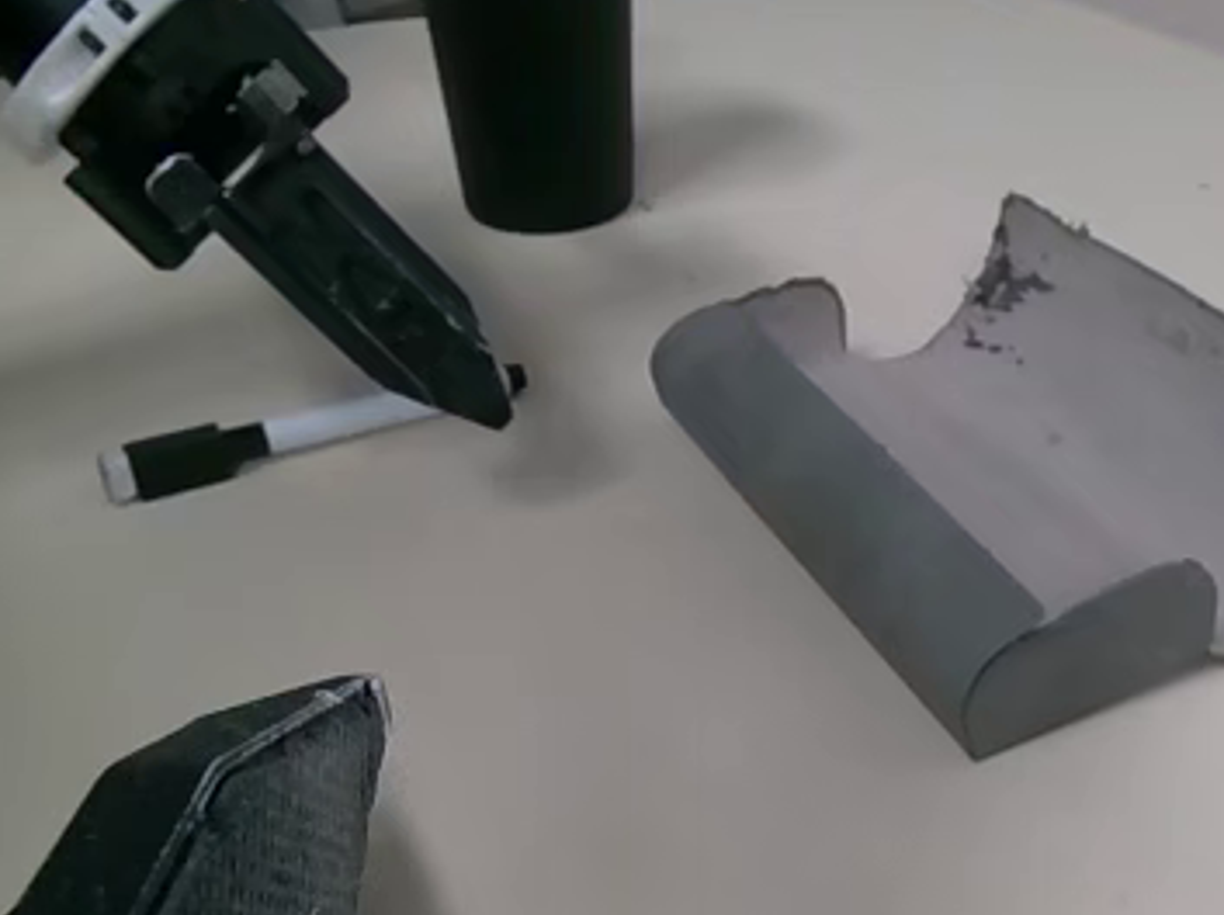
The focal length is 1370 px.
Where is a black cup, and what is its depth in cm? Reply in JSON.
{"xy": [528, 19], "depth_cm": 38.3}
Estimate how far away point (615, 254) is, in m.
0.41
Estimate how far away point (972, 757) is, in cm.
23.9
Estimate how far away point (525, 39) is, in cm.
38.8
